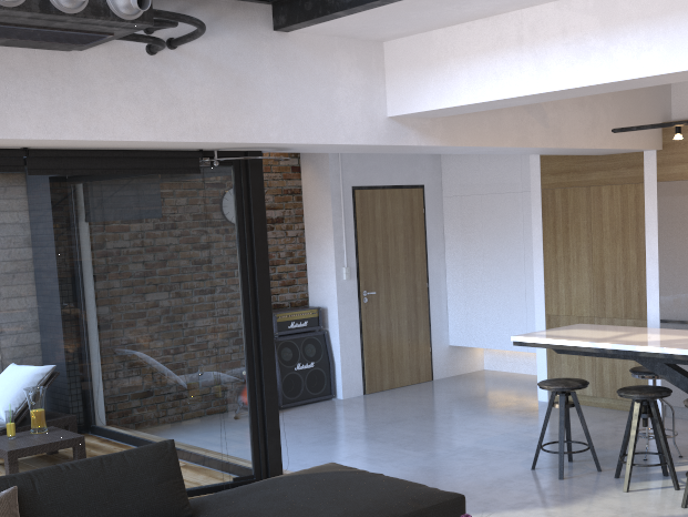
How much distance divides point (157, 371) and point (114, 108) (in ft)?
5.54

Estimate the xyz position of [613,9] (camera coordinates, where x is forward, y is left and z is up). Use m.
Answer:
(4.77, -1.31, 1.21)

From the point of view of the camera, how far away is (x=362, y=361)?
395 inches

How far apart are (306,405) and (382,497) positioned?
5395 mm

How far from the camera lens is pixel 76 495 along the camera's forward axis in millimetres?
4004

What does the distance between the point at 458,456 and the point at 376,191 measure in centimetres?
365

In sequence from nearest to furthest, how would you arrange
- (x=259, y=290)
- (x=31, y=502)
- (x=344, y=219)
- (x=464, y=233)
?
1. (x=31, y=502)
2. (x=259, y=290)
3. (x=344, y=219)
4. (x=464, y=233)

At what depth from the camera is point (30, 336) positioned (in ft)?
18.5

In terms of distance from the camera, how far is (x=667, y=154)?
7.96 metres

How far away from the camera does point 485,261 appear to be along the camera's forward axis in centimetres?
1033

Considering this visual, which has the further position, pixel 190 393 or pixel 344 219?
pixel 344 219

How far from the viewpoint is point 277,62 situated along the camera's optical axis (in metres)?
5.57

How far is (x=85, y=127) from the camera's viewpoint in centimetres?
486

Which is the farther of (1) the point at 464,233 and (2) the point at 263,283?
(1) the point at 464,233

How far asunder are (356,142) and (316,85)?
42 cm

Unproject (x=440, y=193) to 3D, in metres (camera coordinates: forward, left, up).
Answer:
(10.75, -1.06, 0.71)

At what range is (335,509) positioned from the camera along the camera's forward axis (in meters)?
4.20

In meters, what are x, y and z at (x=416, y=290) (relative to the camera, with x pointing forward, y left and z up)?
(10.51, -0.77, -0.34)

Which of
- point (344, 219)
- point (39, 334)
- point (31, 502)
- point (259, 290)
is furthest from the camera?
point (344, 219)

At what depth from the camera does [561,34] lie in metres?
5.02

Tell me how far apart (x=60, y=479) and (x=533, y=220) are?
19.7ft

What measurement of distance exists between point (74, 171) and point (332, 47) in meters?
1.63

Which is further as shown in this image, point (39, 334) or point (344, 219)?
point (344, 219)
